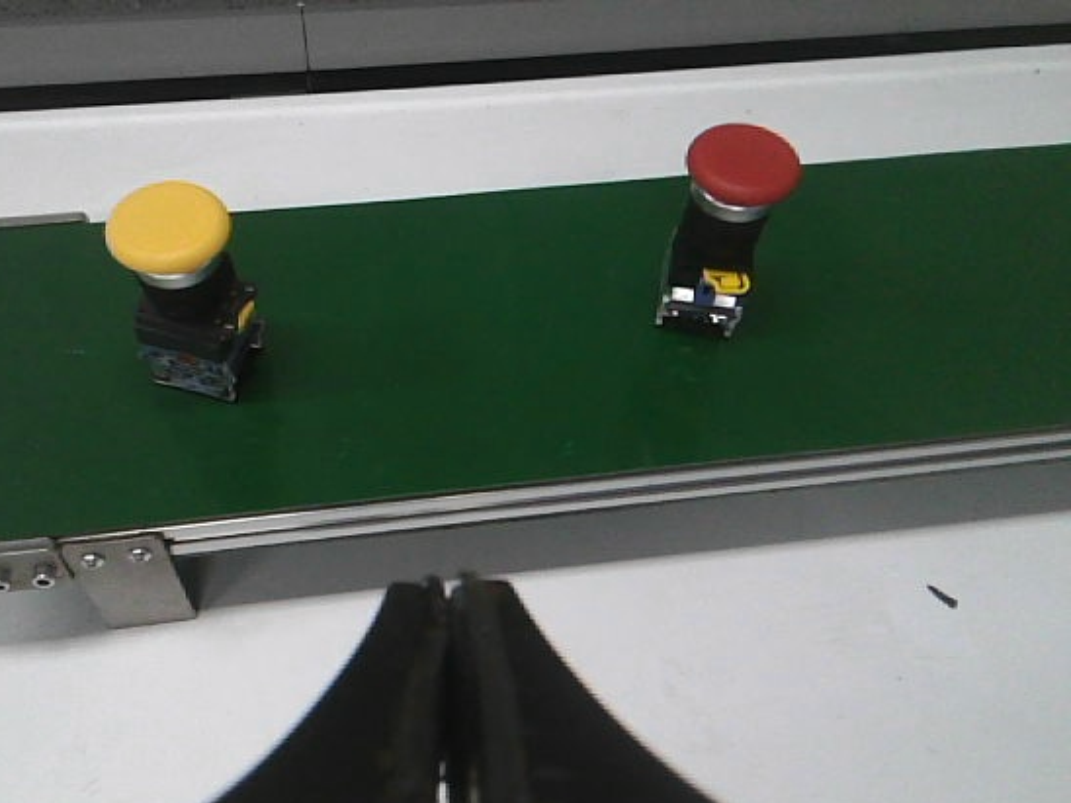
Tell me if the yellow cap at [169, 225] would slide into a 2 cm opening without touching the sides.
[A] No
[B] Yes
[A] No
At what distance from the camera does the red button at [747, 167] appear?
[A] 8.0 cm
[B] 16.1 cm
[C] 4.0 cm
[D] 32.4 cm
[D] 32.4 cm
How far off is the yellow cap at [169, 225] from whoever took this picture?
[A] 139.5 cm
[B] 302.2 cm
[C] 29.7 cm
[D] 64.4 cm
[C] 29.7 cm
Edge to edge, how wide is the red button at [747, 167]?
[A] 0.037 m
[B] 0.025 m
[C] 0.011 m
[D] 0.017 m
[A] 0.037 m
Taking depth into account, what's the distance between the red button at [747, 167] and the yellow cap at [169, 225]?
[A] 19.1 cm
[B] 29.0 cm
[A] 19.1 cm
